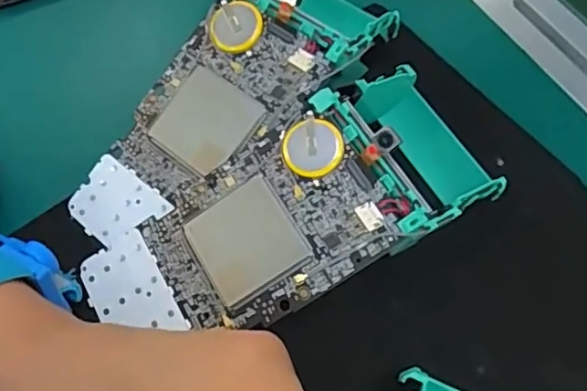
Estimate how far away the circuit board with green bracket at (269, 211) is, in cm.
24.0
